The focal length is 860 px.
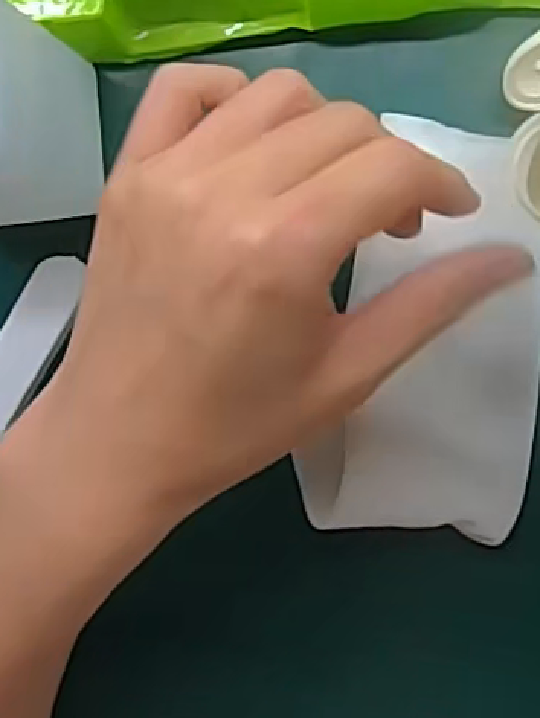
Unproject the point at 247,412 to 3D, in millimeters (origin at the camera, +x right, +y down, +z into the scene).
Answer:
(-5, 11, 191)

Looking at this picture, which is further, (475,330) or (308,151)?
(475,330)

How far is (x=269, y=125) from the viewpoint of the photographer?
0.638 feet

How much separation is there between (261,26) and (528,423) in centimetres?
14.8

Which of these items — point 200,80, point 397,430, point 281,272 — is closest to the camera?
point 281,272

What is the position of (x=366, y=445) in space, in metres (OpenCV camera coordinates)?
(0.028, 0.024, 0.253)

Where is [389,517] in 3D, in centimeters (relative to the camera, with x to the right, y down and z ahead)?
(3.4, 4.4, 25.4)

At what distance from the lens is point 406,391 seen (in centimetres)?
25.7

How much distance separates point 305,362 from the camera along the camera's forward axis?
189mm

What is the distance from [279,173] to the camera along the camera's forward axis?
0.18 m

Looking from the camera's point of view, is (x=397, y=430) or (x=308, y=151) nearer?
(x=308, y=151)

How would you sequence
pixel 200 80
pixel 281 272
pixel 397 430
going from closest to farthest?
pixel 281 272, pixel 200 80, pixel 397 430

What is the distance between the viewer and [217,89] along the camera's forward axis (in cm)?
20.7

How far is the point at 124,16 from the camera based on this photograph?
0.27 m

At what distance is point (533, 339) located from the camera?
260 mm

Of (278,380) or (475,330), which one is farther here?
(475,330)

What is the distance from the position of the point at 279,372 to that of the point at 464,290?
49 mm

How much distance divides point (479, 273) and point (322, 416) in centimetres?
5.0

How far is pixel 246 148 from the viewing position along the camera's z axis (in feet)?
0.62

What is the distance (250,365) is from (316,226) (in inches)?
1.31

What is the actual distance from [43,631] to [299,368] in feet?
0.31

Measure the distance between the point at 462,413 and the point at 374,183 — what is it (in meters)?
0.10

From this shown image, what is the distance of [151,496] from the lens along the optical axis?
7.82 inches
